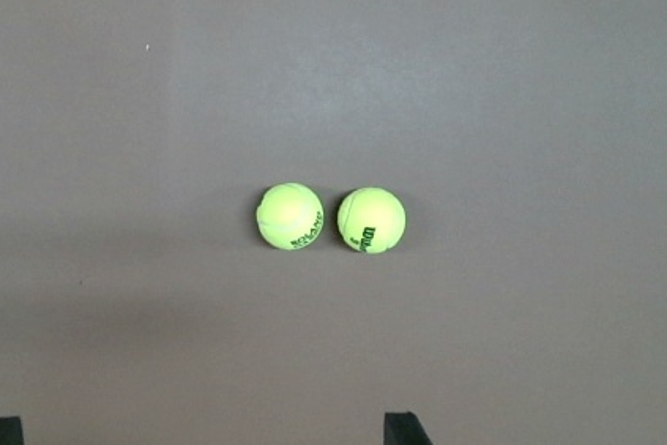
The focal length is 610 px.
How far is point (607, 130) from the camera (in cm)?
64.4
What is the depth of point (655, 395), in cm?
67.7
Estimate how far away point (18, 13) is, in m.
0.629
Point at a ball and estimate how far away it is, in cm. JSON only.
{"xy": [289, 215], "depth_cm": 59.1}
